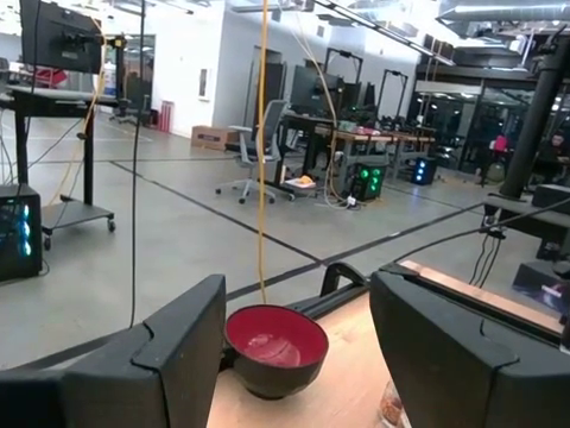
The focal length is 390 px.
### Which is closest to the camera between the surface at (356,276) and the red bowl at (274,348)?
The red bowl at (274,348) is nearer the lens.

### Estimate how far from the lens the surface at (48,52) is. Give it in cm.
About 211 centimetres.

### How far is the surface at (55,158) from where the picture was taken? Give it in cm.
Somewhere near 395 centimetres.

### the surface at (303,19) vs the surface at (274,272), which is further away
The surface at (303,19) is the farther one.

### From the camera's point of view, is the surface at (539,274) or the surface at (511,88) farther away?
the surface at (511,88)

